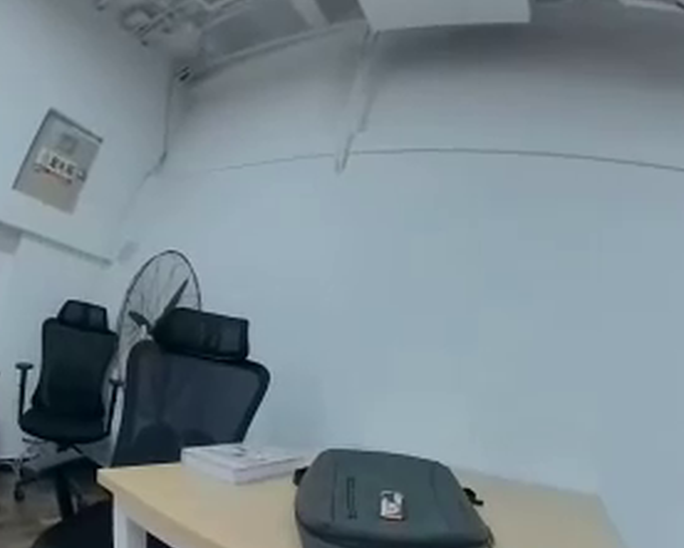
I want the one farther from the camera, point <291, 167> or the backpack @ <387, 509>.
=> My answer is point <291, 167>.
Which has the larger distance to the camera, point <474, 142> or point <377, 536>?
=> Point <474, 142> lies farther out.
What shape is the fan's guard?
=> Round
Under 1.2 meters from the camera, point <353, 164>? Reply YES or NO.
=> NO.
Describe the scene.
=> This is a plain room with pale walls and exposed fittings on the ceiling. A light wooden table holds a dark bag and some white, book-like items. Behind it are black mesh office furniture and a large fan near the corner.
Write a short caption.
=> A dark bag rests on a table in a quiet office with pale walls.
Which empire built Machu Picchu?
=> The Inca Empire
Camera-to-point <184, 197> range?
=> Estimated at 2.6 meters.
